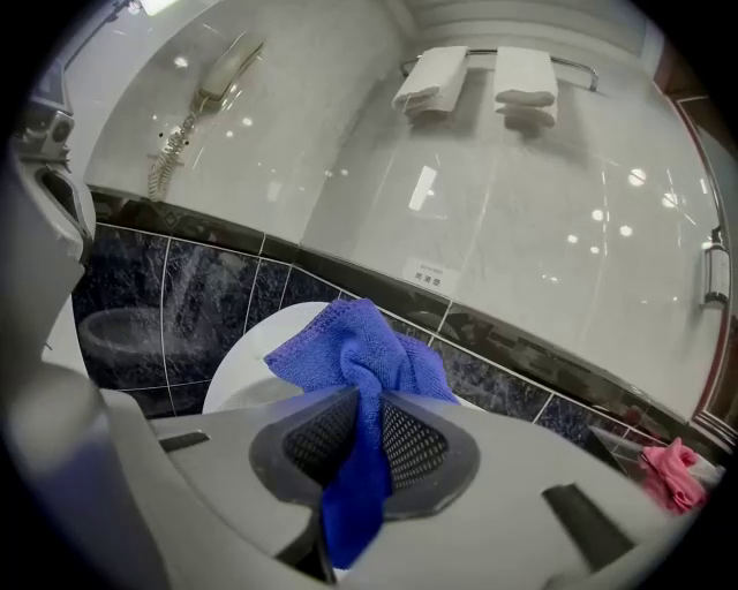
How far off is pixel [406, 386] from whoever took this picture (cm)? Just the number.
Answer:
10.4
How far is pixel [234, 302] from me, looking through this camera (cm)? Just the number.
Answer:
40.7
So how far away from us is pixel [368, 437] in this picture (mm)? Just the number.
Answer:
98
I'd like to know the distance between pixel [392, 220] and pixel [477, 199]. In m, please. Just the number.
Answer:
0.170
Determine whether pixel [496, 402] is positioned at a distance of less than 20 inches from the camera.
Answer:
Yes.
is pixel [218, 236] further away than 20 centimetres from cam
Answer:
Yes.
